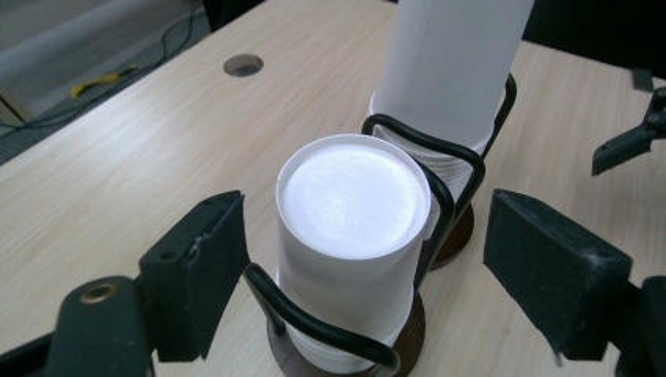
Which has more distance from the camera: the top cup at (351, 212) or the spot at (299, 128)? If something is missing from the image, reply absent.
spot at (299, 128)
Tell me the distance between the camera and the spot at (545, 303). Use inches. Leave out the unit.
2.9
